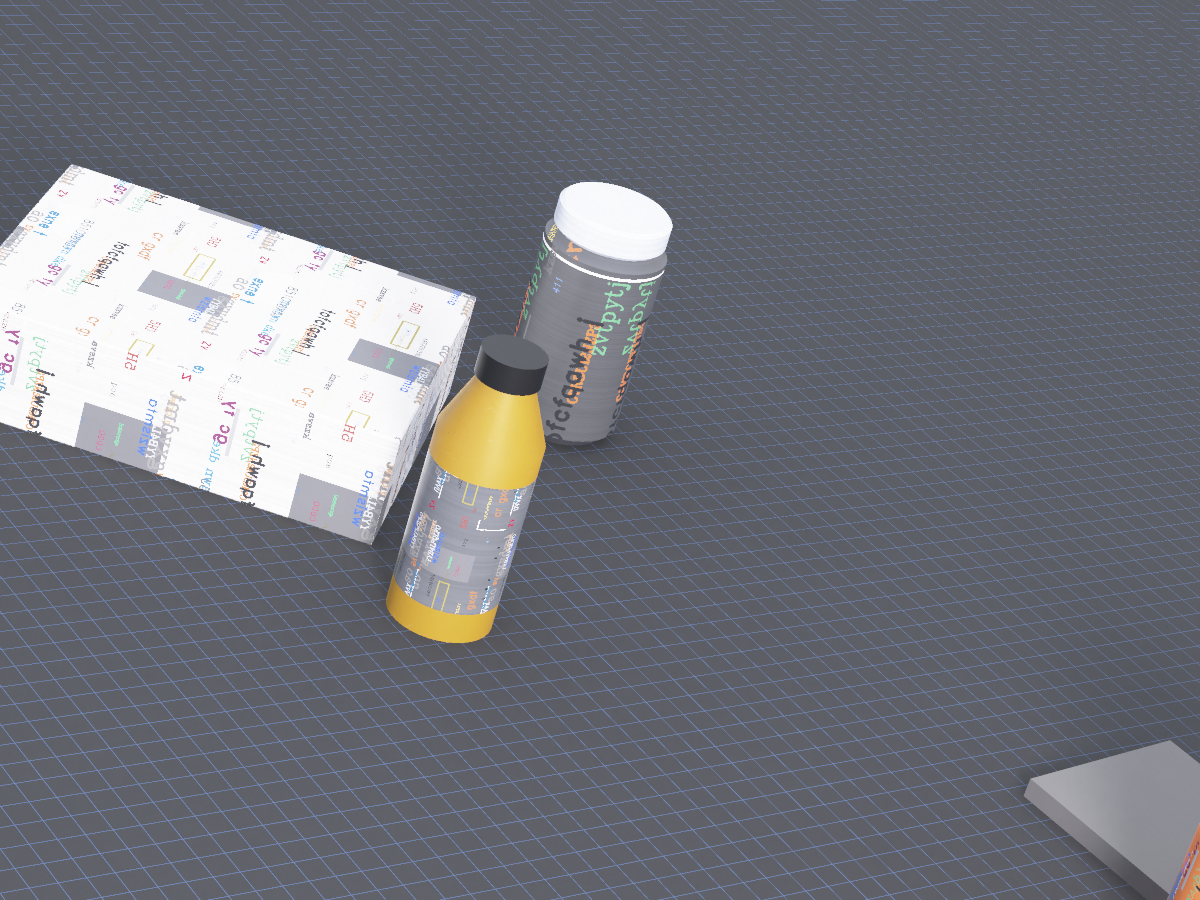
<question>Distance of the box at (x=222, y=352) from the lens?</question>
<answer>~160 cm</answer>
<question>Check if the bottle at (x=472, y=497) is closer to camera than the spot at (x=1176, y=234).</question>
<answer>yep</answer>
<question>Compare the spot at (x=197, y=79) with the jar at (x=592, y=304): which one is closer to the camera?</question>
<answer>the jar at (x=592, y=304)</answer>
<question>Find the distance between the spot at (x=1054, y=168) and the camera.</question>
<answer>~225 cm</answer>
